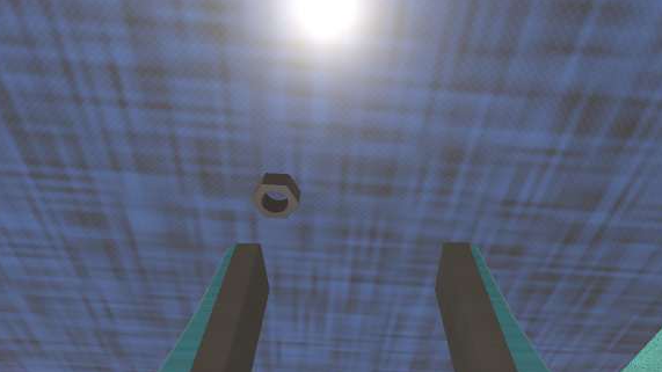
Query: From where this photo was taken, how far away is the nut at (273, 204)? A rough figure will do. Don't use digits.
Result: one hundred twenty millimetres
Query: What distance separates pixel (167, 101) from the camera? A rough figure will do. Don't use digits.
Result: one hundred five millimetres
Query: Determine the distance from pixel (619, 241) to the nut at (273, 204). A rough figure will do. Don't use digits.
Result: one hundred twenty-three millimetres
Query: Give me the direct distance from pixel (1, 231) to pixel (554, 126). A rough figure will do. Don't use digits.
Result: one hundred eighty-seven millimetres
